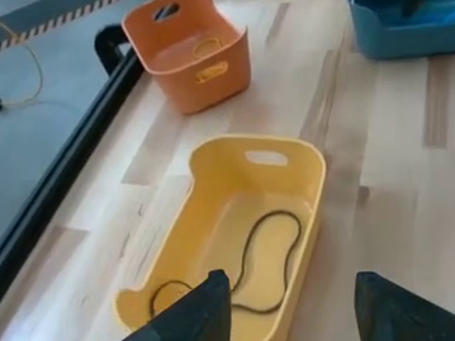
- Can you confirm the jaws are lined up with the yellow basket @ x=257, y=174 to within 0.4 inches?
(A) Yes
(B) No
- B
- If the end effector should aim straight at the orange basket @ x=190, y=46, what in-plane move is needed?
(A) left by 3.6 inches / down by 3.1 inches
(B) right by 3.6 inches / up by 3.1 inches
(C) left by 3.6 inches / up by 3.1 inches
(D) right by 3.6 inches / down by 3.1 inches
- C
- How far to the left or right of where the gripper is pointing is the blue basket @ x=446, y=27?
(A) left by 6.0 inches
(B) right by 6.0 inches
- B
- How deep is the blue basket @ x=446, y=27 relative to the fingertips, in the gripper's pointing direction?
(A) 64.7 inches
(B) 20.5 inches
(C) 36.4 inches
(D) 11.5 inches
- D
- How far past the fingertips, in the pointing direction, is the orange basket @ x=190, y=46?
(A) 16.9 inches
(B) 1.9 inches
(C) 4.0 inches
(D) 8.2 inches
- A
